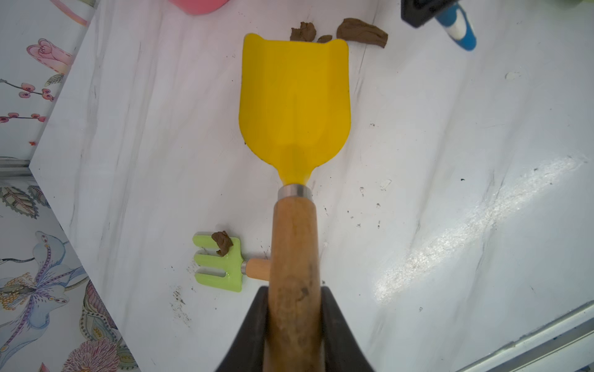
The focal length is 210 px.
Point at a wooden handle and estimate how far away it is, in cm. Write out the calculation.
Position in the image: (294, 290)
Opposite edges: (269, 284), (319, 284)
Size in the image = 319 - 269 = 50 px
Physical size: about 1.9 cm
Depth = focal length * physical size / size in the image = 210 * 1.9 / 50 = 8.0 cm
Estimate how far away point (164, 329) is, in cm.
35.2
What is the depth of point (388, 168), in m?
0.223
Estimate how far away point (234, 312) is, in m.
0.302
